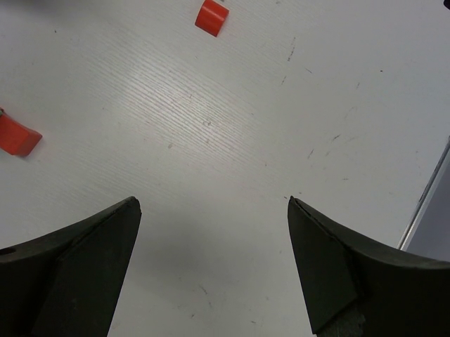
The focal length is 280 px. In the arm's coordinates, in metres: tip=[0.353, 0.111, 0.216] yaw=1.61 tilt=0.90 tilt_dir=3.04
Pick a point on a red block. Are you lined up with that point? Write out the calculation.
Red block: pixel (19, 140)
Where the gripper would land, going straight down: (193, 185)
Gap right in the image ~ -0.186 m
Gap up in the image ~ 0.050 m
Image right, in the arm's axes = (cos(yaw), sin(yaw)) = (cos(1.61), sin(1.61)) = (-0.039, 0.999)
Image up, in the arm's axes = (-sin(yaw), cos(yaw)) = (-0.999, -0.039)
Move = gap right * image right + gap up * image up = -0.186 * (-0.039, 0.999) + 0.050 * (-0.999, -0.039) = (-0.043, -0.188) m
New position = tip + move = (0.353, 0.111) + (-0.043, -0.188) = (0.310, -0.077) m
Distance to move = sqrt((-0.043)**2 + (-0.188)**2) = 0.193 m
Lined up (within 0.02 m)? 0.193 >= 0.02, so no
